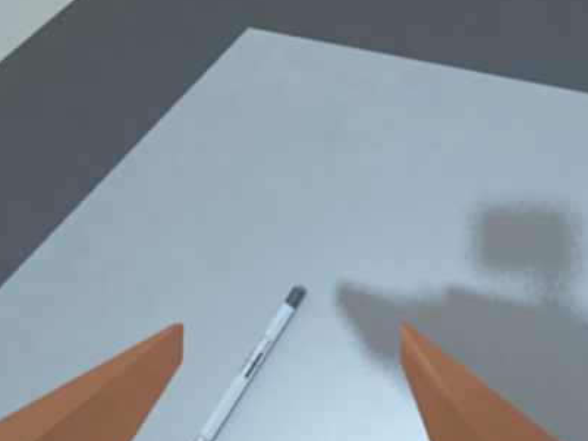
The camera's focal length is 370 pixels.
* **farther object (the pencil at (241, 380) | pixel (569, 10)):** pixel (569, 10)
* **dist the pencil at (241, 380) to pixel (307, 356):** 4.7 centimeters
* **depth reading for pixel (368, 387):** 24.1 centimeters
